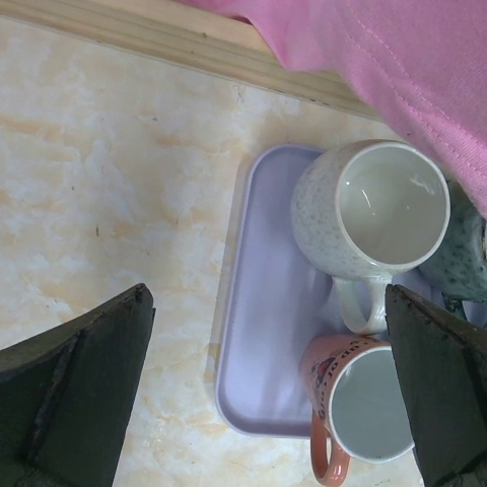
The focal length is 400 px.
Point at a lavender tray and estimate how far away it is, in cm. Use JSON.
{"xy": [280, 299], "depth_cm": 30.9}
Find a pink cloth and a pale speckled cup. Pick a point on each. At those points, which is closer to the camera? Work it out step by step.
Pink cloth: at (479, 81), depth: about 10.4 cm
Pale speckled cup: at (370, 202), depth: about 30.5 cm
Compare the depths: 10.4 < 30.5
Closer to the camera: pink cloth
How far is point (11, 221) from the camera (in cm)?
26.9
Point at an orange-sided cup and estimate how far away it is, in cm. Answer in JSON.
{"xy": [373, 425], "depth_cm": 25.4}
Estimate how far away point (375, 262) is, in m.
0.23
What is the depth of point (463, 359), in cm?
8.8
